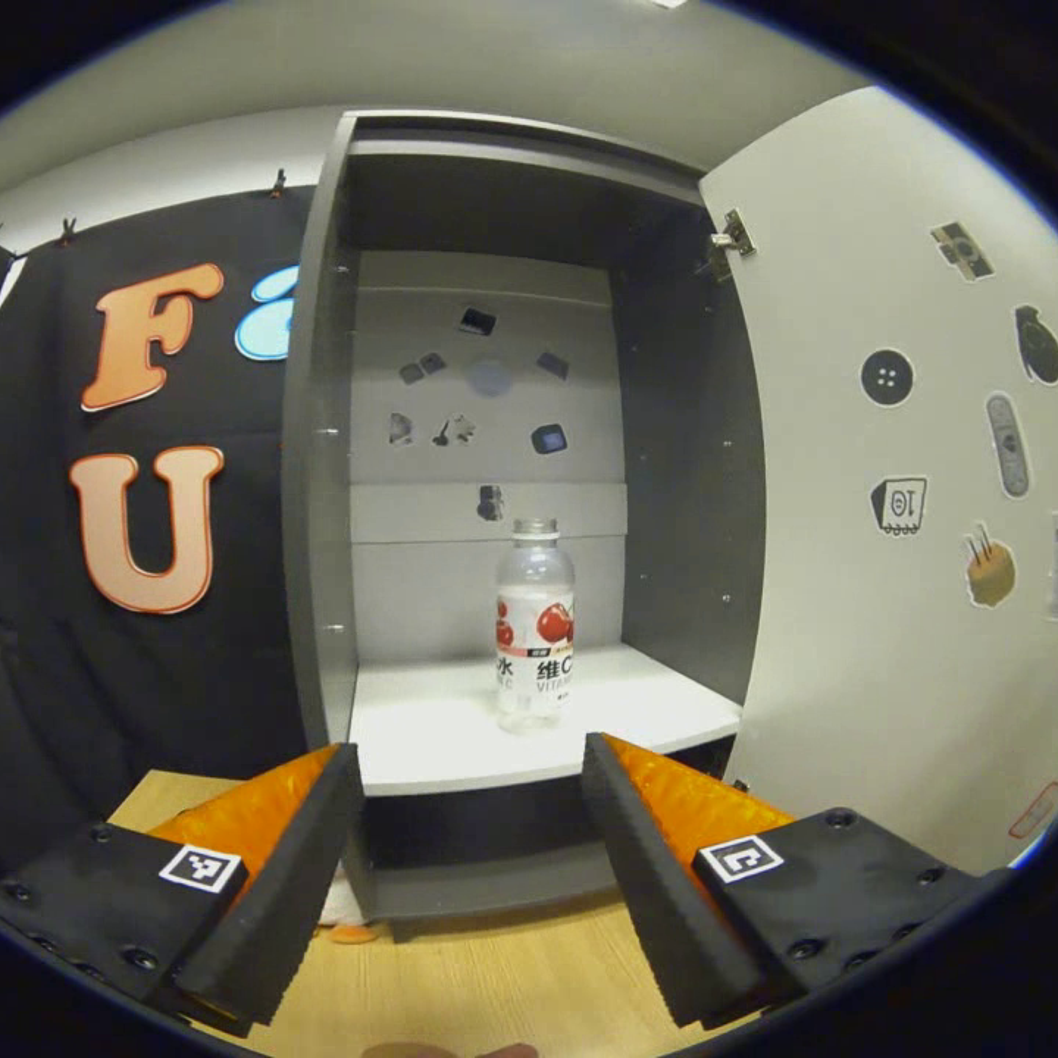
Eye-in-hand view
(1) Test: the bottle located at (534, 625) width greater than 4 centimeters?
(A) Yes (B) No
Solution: A
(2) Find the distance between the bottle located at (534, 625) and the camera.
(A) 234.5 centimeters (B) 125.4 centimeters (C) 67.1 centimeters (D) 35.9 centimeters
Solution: D
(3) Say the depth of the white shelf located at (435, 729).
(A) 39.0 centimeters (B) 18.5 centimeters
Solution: A
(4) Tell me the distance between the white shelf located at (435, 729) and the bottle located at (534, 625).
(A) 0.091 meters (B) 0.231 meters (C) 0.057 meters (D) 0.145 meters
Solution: D
